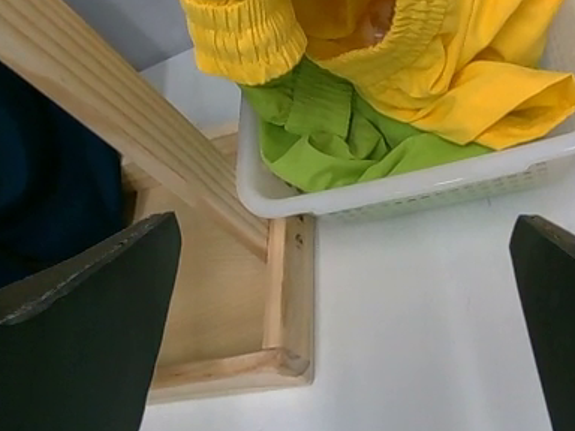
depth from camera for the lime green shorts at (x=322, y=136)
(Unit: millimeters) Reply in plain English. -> From the viewpoint of this photo, the lime green shorts at (x=322, y=136) is 447 millimeters away.
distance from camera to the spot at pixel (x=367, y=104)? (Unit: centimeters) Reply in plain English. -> The spot at pixel (x=367, y=104) lies at roughly 45.0 centimeters from the camera.
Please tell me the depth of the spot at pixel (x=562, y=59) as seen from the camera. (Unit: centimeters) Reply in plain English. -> The camera sees the spot at pixel (x=562, y=59) at a depth of 40.0 centimeters.
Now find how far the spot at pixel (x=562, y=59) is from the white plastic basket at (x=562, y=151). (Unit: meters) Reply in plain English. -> In the real scene, the white plastic basket at (x=562, y=151) and the spot at pixel (x=562, y=59) are separated by 0.113 meters, point to point.
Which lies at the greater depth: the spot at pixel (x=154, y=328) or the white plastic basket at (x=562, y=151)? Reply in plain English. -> When the spot at pixel (x=154, y=328) and the white plastic basket at (x=562, y=151) are compared by camera distance, the farther is the white plastic basket at (x=562, y=151).
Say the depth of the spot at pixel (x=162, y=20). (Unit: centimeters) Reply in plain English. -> The z-distance from the camera to the spot at pixel (x=162, y=20) is 65.2 centimeters.
